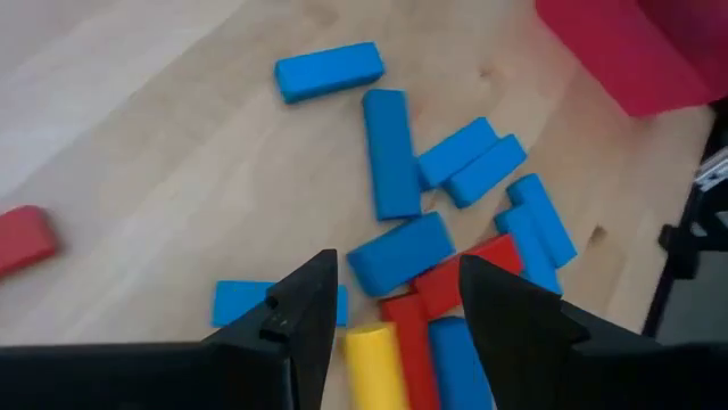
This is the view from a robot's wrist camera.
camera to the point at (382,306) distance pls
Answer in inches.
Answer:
9.2 inches.
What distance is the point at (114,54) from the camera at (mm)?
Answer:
213 millimetres.
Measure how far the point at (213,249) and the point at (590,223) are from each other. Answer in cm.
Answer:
31.5 centimetres.
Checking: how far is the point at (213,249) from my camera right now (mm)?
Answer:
215 millimetres.
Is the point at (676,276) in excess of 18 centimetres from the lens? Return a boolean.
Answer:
True
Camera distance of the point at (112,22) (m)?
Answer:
0.216 metres.
